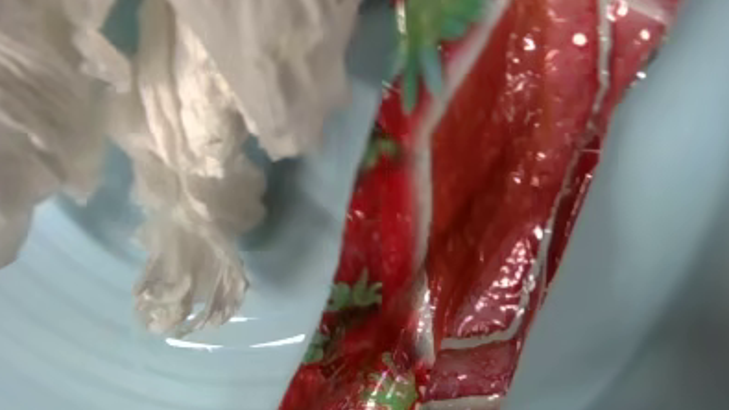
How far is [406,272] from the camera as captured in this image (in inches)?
2.93

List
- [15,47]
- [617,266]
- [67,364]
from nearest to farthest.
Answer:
[15,47] < [617,266] < [67,364]

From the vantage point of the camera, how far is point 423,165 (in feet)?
0.218

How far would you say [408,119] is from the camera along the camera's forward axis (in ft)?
0.210

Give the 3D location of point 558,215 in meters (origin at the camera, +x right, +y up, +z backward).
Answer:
(0.022, -0.001, -0.066)

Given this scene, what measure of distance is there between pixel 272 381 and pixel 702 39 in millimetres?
82

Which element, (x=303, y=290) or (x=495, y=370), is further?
(x=303, y=290)

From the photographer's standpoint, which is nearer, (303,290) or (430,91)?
(430,91)

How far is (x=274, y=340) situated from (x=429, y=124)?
0.051 meters

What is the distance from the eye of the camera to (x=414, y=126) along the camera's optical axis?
64 millimetres

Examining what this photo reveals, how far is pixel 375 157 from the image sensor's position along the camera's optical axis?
69mm

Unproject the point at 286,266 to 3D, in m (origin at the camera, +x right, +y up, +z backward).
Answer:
(-0.011, -0.009, -0.093)

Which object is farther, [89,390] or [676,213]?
[89,390]

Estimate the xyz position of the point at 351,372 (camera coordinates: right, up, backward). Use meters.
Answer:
(-0.002, -0.024, -0.085)

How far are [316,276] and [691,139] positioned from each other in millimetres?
56

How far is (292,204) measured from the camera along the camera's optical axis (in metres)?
0.087

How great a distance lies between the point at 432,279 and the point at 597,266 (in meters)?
0.026

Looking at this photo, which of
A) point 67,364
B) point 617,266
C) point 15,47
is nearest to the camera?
point 15,47

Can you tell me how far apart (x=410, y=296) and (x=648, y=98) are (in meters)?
0.038

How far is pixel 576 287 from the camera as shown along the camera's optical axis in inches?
3.30

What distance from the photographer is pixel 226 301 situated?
0.277ft

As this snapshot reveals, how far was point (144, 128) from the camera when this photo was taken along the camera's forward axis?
0.068m

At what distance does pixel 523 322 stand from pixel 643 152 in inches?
1.04
